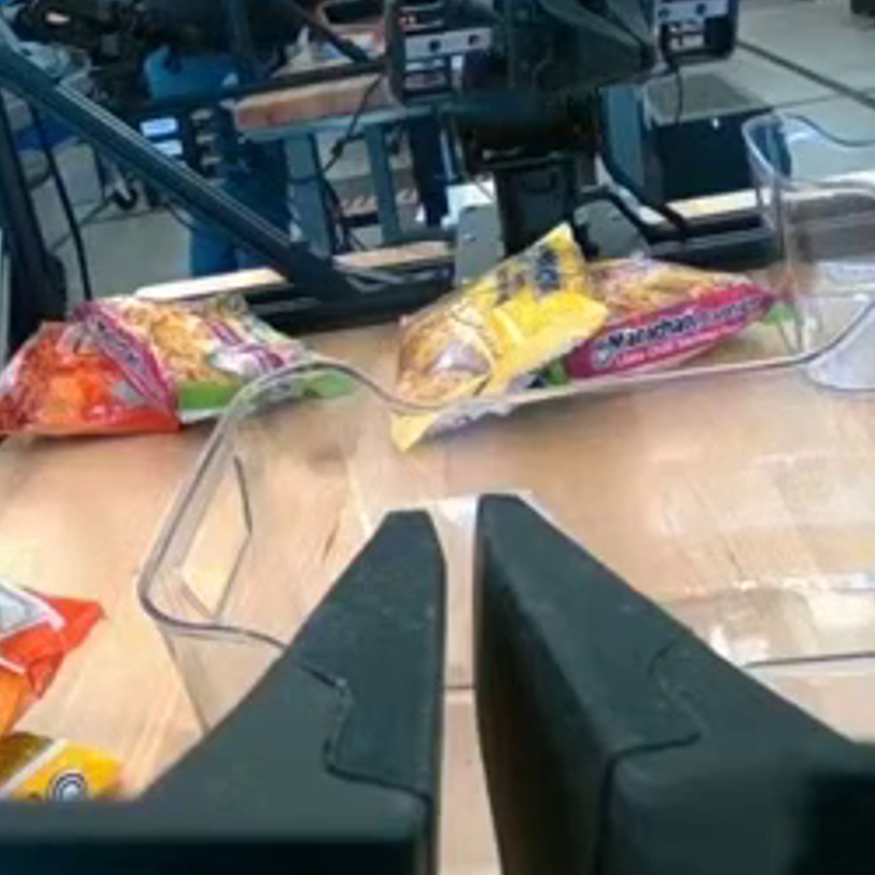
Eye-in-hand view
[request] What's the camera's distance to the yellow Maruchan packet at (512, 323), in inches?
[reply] Roughly 21.9 inches from the viewpoint.
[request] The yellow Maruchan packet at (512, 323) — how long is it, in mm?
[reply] Somewhere around 109 millimeters.
